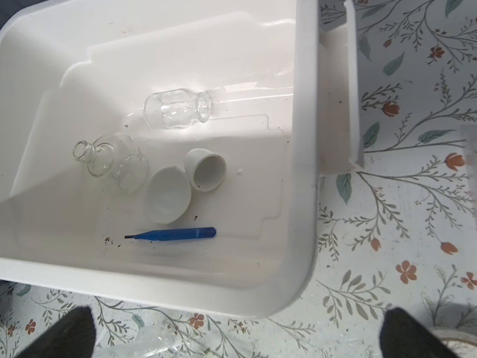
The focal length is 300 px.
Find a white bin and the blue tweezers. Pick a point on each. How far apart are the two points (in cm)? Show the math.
White bin: at (307, 127), depth ≈ 15.1 cm
Blue tweezers: at (173, 234), depth ≈ 34.3 cm
Gap in the image plane ≈ 14.7 cm
Depth gap = 34.3 − 15.1 = 19.2 cm
Straight-line distance = √(gap in the image plane² + depth gap²) = √(14.7² + 19.2²) = 24.2 cm
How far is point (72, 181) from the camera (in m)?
0.36
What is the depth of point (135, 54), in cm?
33.1
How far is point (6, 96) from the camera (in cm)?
30.5
